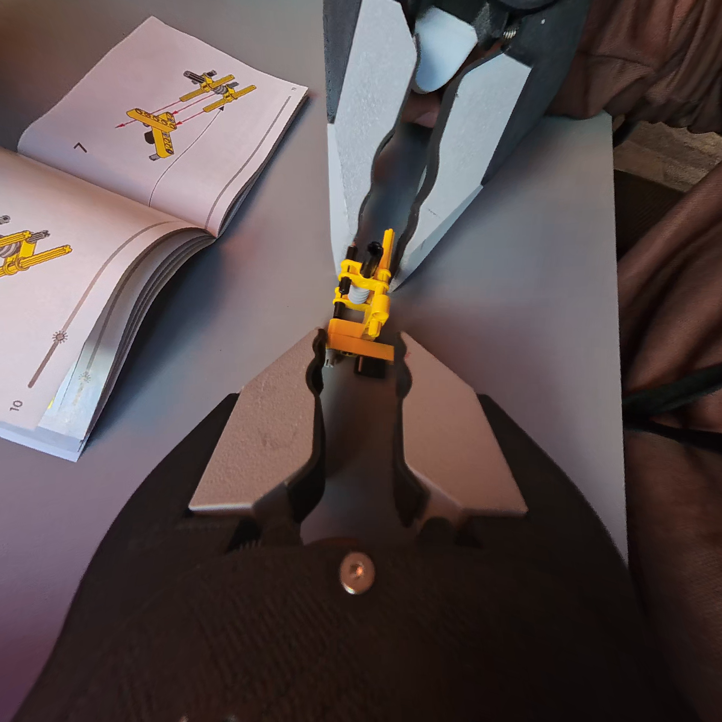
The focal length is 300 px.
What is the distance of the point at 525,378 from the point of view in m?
0.17

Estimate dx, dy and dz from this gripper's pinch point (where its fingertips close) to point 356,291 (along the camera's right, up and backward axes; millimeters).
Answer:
(-2, 17, 12)

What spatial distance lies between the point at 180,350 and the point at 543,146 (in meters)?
0.28

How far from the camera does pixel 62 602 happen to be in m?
0.11

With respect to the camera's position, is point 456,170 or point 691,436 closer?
point 456,170

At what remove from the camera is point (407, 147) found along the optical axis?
0.651 ft

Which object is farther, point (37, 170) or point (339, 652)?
point (37, 170)

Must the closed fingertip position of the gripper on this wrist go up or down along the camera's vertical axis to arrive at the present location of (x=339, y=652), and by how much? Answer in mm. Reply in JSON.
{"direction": "down", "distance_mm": 55}

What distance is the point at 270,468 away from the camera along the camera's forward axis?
71mm

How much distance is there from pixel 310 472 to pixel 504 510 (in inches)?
1.68

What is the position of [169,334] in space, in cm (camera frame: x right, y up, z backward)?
(-9.0, 1.2, -14.2)

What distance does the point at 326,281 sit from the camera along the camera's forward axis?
16.4 centimetres

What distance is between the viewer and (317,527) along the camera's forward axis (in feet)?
0.44

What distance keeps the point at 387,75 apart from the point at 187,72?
14.4 centimetres

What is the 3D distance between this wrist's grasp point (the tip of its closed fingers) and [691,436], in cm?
17.5

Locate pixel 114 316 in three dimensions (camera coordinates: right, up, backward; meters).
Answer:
(-0.095, 0.017, -0.117)

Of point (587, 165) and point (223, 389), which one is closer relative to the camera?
point (223, 389)

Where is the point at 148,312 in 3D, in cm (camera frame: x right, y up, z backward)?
(-10.0, 2.3, -14.3)

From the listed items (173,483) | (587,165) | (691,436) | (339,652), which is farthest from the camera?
(587,165)

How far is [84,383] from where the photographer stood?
0.12m

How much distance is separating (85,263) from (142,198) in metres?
0.07

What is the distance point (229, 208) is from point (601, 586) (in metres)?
0.19

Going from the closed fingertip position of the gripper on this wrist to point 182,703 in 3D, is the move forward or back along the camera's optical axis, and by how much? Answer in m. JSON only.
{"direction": "back", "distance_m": 0.114}

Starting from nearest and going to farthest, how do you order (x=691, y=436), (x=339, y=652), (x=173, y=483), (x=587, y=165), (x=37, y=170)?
1. (x=339, y=652)
2. (x=173, y=483)
3. (x=37, y=170)
4. (x=691, y=436)
5. (x=587, y=165)

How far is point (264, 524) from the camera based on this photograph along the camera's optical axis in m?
0.06

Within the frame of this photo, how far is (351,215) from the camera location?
13.8cm
